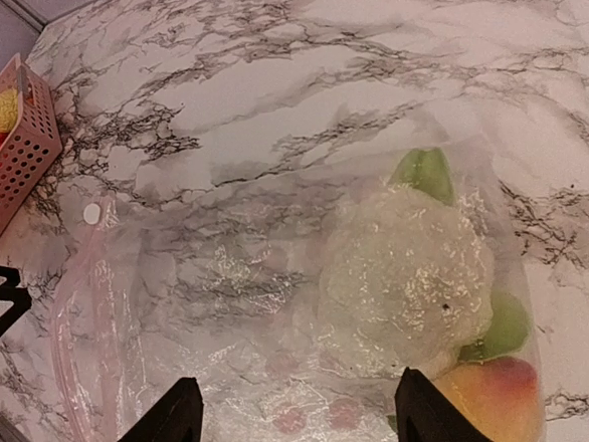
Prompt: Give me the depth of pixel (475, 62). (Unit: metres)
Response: about 0.256 metres

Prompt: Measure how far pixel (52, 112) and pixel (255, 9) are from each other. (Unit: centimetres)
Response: about 32.5 centimetres

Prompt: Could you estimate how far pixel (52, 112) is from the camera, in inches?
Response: about 15.9 inches

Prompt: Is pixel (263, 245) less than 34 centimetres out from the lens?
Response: yes

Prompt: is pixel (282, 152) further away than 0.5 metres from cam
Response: no

